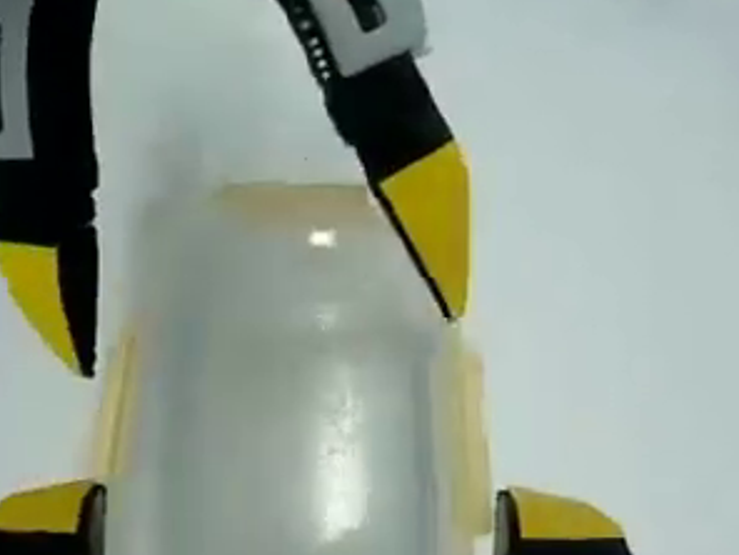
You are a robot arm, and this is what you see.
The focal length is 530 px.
| lens-to-spot at <345, 396> distance | 9.0 inches |
| range to the spot at <500, 78> | 13.5 inches |
| range to the spot at <358, 423> | 8.8 inches |
| direct distance the spot at <715, 373>–the spot at <345, 396> | 7.9 inches |
| greater camera distance (the spot at <538, 108>, the spot at <650, 353>) | The spot at <538, 108> |
| est. distance the spot at <3, 313> to the spot at <358, 423> | 7.7 inches |
